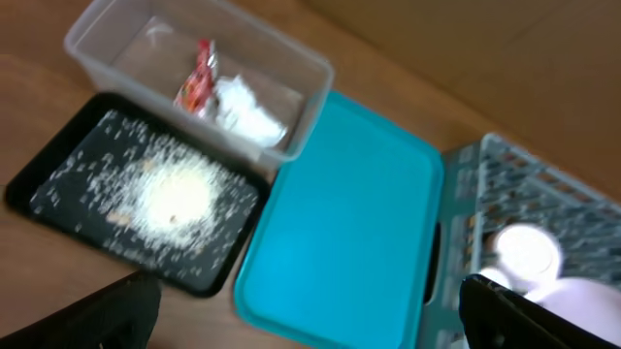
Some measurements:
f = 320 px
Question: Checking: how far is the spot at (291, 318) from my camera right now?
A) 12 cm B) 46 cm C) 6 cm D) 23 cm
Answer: B

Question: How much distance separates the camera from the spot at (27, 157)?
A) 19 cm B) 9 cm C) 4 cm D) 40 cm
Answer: D

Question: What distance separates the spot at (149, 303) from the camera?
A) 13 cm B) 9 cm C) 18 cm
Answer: B

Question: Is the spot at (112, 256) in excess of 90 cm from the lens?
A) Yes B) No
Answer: B

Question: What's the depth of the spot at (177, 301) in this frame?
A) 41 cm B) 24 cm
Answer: A

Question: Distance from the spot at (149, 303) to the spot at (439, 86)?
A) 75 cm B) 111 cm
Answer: A

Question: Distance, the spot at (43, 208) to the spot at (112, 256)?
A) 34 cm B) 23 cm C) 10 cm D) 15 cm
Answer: C

